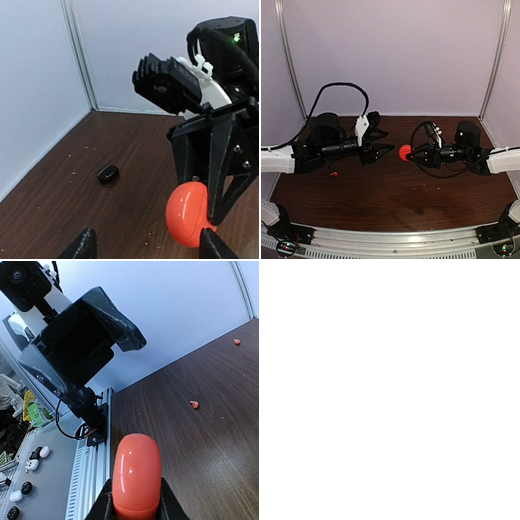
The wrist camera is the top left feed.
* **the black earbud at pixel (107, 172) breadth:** 6 centimetres.
